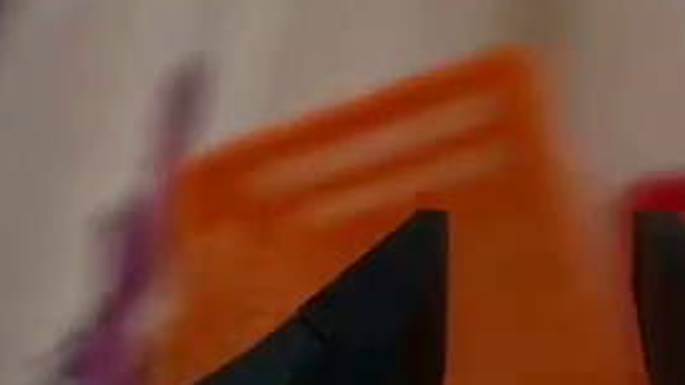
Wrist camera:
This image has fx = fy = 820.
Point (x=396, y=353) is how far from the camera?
approx. 7 centimeters

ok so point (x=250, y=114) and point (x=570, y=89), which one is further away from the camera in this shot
point (x=250, y=114)

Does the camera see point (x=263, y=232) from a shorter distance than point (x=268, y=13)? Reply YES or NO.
YES

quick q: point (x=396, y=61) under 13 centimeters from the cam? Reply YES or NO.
NO

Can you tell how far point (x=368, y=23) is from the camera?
approx. 30 centimeters

